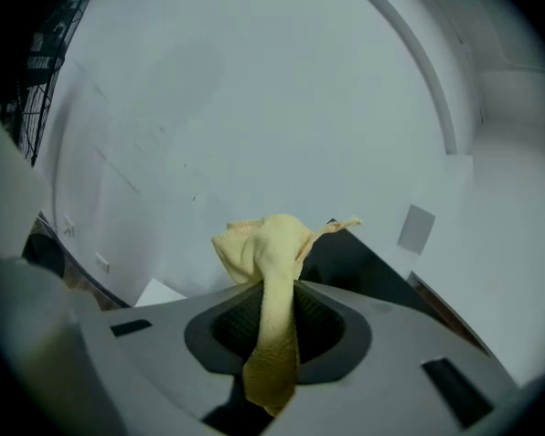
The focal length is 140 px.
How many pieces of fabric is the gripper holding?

The gripper is holding one piece of fabric.

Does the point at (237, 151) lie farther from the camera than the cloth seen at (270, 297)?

Yes.

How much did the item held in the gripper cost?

Can't tell from the photo.

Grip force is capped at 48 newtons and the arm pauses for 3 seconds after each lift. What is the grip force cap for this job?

The grip force is capped at 48 newtons.

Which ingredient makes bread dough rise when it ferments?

Yeast.

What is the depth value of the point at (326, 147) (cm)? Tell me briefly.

Looks like 38 cm.

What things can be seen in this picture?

A yellow cloth, the gripper holding it, a pale wall with outlets, and a black wire frame are in view.

